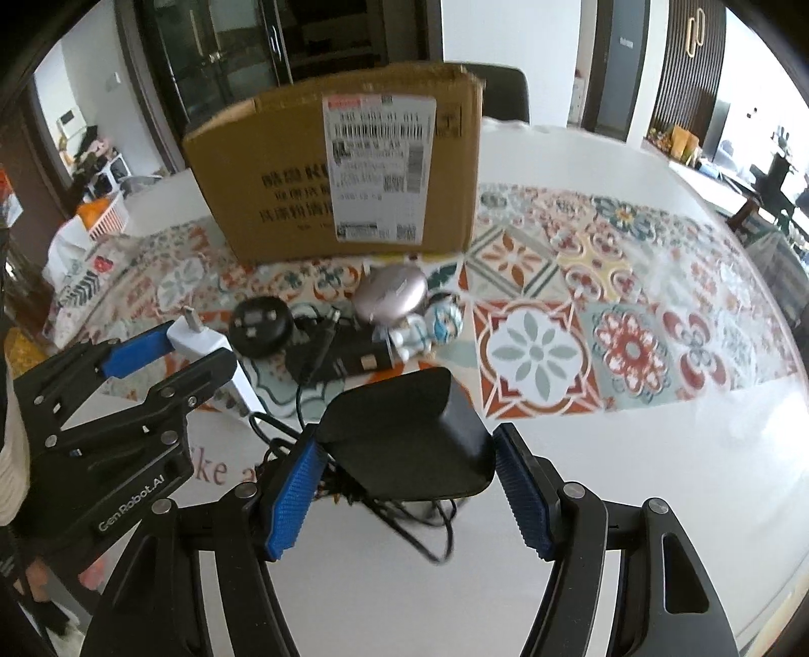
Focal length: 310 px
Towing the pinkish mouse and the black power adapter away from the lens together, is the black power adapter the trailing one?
yes
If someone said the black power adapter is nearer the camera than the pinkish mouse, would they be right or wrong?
right
